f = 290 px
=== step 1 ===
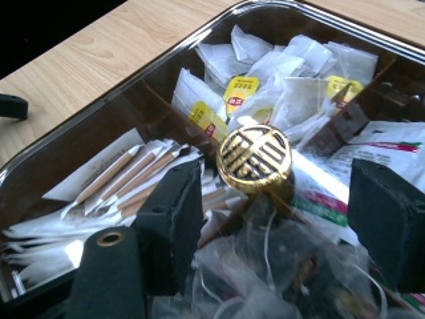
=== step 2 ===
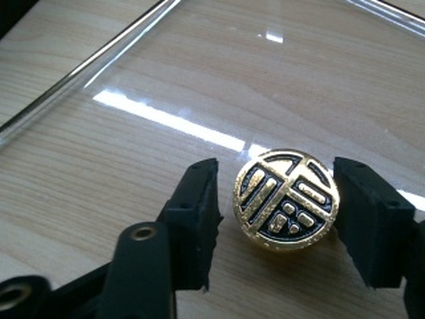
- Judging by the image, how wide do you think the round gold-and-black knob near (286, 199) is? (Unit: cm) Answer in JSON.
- {"estimate_cm": 3.0}
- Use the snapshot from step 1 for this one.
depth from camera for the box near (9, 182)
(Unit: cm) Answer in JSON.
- {"estimate_cm": 17.2}
